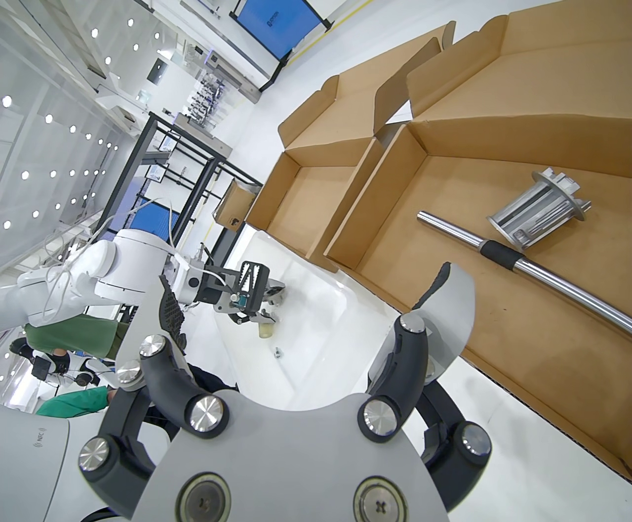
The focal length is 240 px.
Not the pixel distance, the real one: how far is the metal rod located at (544, 272) from pixel (433, 270)?
10.5 centimetres.

Not the pixel distance, the real one: how far is pixel (476, 229) from pixel (391, 237)?
10.7 centimetres.

Not the pixel distance, the real one: how far is pixel (505, 392) from pixel (363, 281)?
17.9 centimetres.

Not the pixel distance, the real one: how far is pixel (54, 223) from pixel (238, 132)?
400.8 centimetres.

Please compare the metal rod located at (544, 272) and pixel (391, 237) and say which is nearer to the camera.
The metal rod located at (544, 272).

Pixel (505, 392) and pixel (54, 223): which one is nearer to the camera?
Pixel (505, 392).

Is pixel (238, 132) farther from the camera than pixel (476, 229)?
Yes.

Please tell me the depth of pixel (433, 270) as seen from the camera.
27.3 centimetres.

